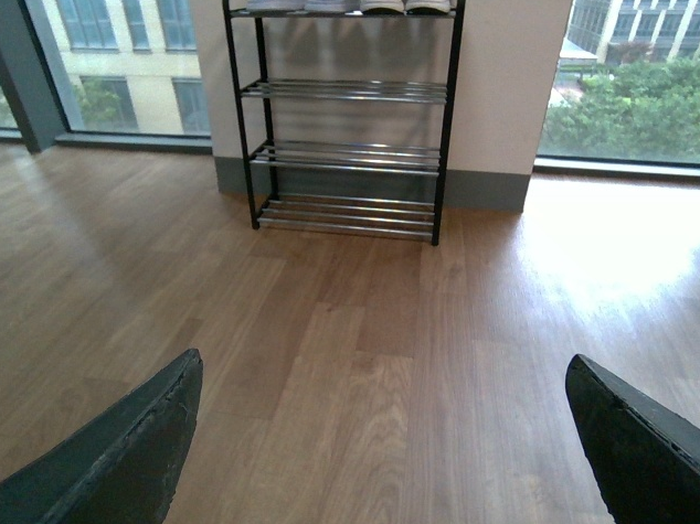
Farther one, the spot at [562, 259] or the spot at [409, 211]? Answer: spot at [409, 211]
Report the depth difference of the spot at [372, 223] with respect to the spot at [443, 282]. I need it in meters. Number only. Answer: 0.22
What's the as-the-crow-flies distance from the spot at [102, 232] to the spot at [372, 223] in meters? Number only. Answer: 0.76
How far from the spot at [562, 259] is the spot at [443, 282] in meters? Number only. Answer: 0.32
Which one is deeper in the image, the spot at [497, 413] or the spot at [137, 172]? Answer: spot at [137, 172]
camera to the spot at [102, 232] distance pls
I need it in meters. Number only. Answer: 1.23
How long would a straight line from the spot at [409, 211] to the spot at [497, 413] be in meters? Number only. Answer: 0.69
